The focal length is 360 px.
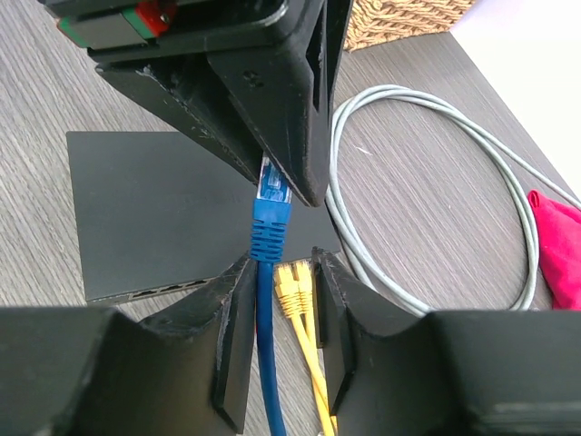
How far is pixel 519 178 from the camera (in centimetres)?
44.7

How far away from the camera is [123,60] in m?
0.090

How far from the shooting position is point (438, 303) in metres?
0.302

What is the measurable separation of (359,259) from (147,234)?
6.03 inches

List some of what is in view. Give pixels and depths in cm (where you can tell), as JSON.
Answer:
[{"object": "switch", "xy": [164, 209], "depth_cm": 20.7}, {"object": "blue cable", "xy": [265, 345]}, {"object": "plug", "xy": [273, 194], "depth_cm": 12.9}]

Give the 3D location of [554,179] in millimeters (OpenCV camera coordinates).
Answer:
(365, -53, 490)

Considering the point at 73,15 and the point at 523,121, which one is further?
the point at 523,121

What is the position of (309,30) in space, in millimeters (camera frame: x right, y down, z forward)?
(4, -39, 74)

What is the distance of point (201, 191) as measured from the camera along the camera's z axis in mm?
221

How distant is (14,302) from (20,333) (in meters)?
0.189

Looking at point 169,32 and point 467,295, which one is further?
point 467,295

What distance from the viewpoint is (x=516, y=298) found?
350 millimetres

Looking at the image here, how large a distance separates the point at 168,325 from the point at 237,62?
0.185ft

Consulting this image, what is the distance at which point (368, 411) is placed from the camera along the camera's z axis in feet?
0.204

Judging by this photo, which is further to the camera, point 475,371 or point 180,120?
point 180,120

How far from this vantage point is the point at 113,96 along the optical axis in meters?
0.250

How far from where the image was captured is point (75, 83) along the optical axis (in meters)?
0.242

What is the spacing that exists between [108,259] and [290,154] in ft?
0.418
